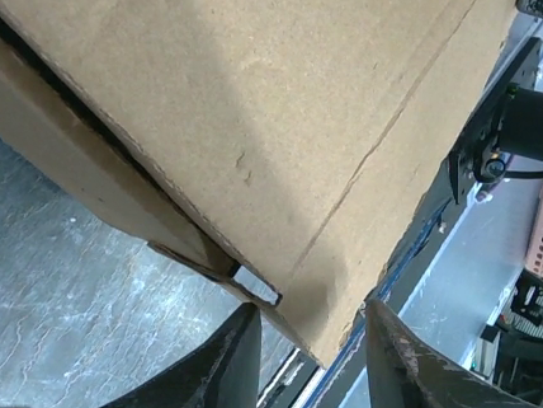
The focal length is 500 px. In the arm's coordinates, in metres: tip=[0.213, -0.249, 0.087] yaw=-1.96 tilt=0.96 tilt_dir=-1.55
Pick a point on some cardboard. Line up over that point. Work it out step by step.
Cardboard: pixel (291, 84)
Spot straight below the gripper: (306, 307)
Gap right in the image ≈ -0.007 m
Gap up in the image ≈ 0.067 m
Image right, in the arm's axes = (cos(yaw), sin(yaw)) = (cos(-1.96), sin(-1.96)) = (-0.379, -0.925)
Image up, in the arm's axes = (-sin(yaw), cos(yaw)) = (0.925, -0.379)
Move = gap right × image right + gap up × image up = -0.007 × (-0.379, -0.925) + 0.067 × (0.925, -0.379) = (0.065, -0.019) m
Goal = tip + move = (0.213, -0.249) + (0.065, -0.019) = (0.278, -0.268) m
Distance to move = √(0.065² + (-0.019)²) = 0.068 m
Lined up before moving (within 0.02 m)? 0.068 ≥ 0.02, so no
